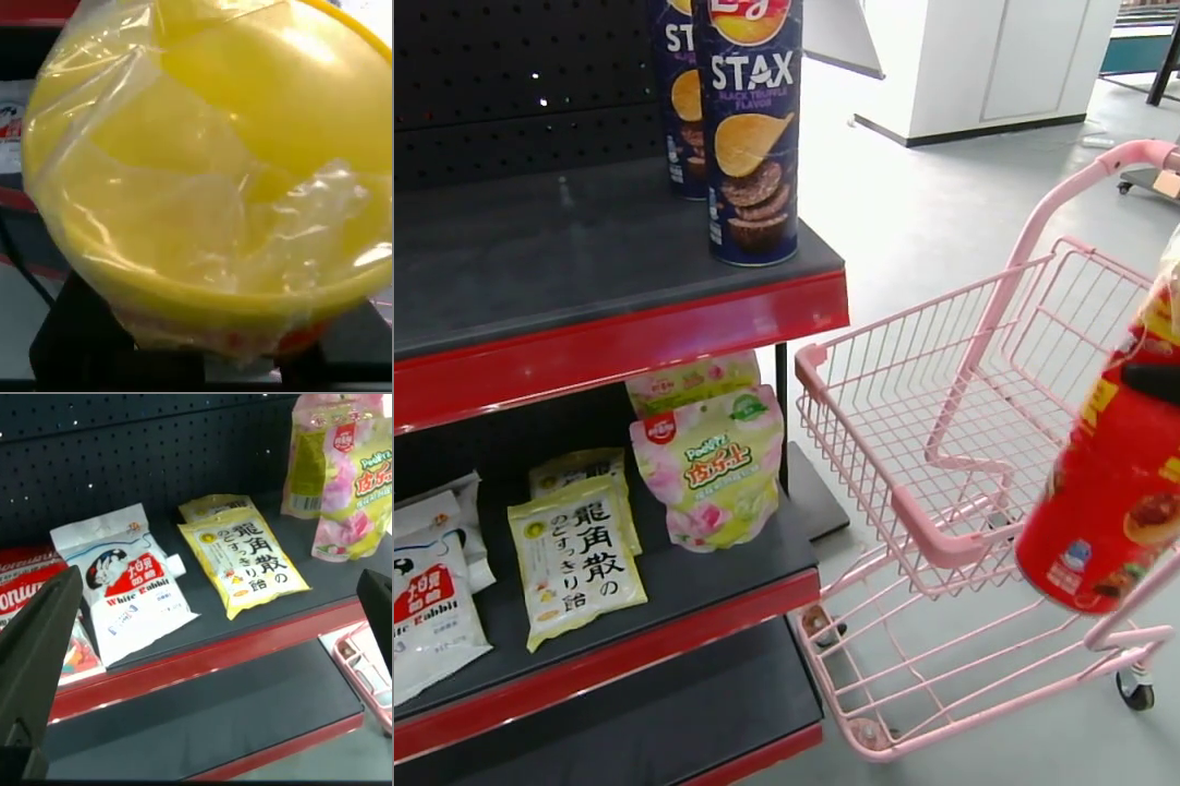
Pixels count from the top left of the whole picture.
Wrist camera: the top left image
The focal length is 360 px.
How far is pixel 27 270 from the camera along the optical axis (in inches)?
40.58

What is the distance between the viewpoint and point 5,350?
3.252 ft

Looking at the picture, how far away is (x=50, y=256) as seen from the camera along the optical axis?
102.1 centimetres

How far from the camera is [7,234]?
1.07 metres

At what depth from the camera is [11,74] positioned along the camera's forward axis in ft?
2.70

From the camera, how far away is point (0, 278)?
1089 millimetres

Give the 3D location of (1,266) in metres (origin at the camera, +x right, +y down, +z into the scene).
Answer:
(-0.624, 0.226, 1.103)

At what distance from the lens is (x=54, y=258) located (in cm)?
101.8

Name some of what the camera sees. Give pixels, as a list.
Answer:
- plastic-wrapped yellow lid (257,153)

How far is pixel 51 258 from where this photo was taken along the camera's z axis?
1.02 meters
